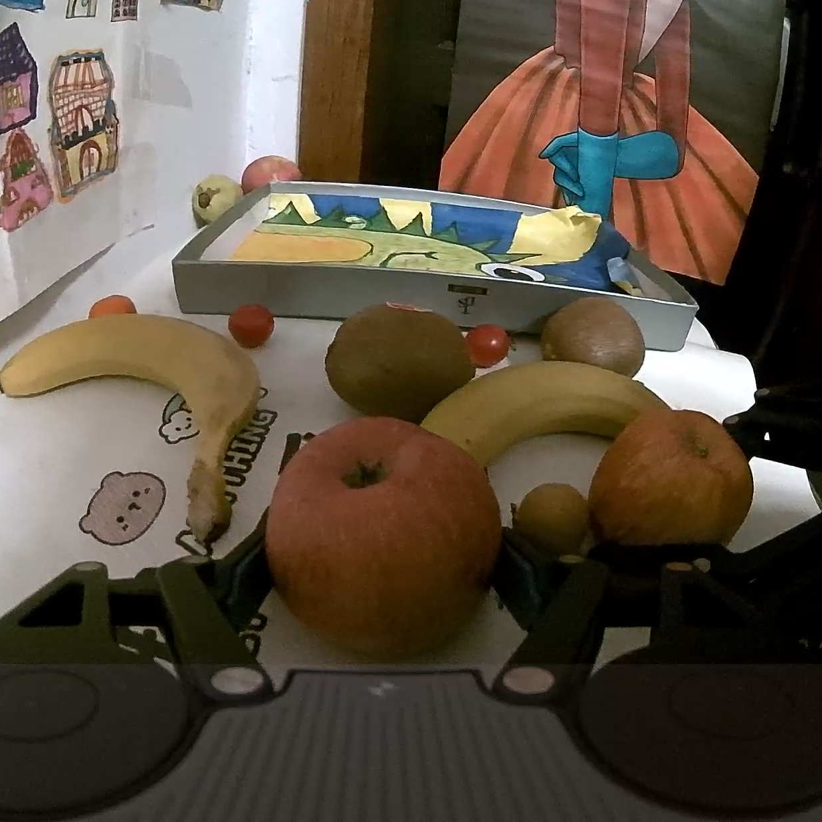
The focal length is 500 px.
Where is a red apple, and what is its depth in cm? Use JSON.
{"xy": [384, 518], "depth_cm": 11.1}
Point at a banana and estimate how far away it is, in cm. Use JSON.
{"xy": [179, 355], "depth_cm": 22.0}
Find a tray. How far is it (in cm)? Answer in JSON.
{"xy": [487, 289], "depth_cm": 28.4}
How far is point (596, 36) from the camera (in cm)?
56.0
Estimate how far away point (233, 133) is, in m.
0.493
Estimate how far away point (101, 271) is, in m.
0.318
